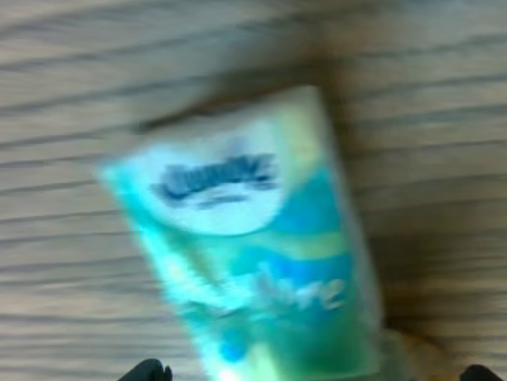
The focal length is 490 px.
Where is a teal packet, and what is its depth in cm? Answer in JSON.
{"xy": [227, 185], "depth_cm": 10.6}
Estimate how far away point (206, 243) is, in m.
0.11
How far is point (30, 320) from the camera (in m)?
0.15
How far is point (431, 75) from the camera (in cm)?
12.3
